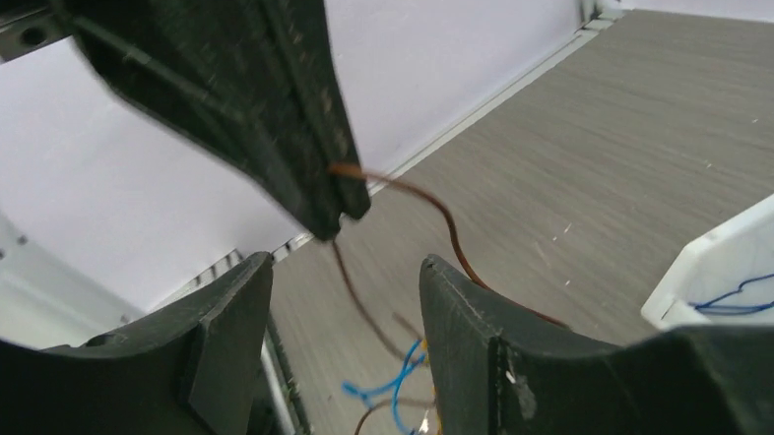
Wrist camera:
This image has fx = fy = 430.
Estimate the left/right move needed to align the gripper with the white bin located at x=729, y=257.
I'd say 276mm right.
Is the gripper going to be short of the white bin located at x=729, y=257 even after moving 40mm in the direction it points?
Yes.
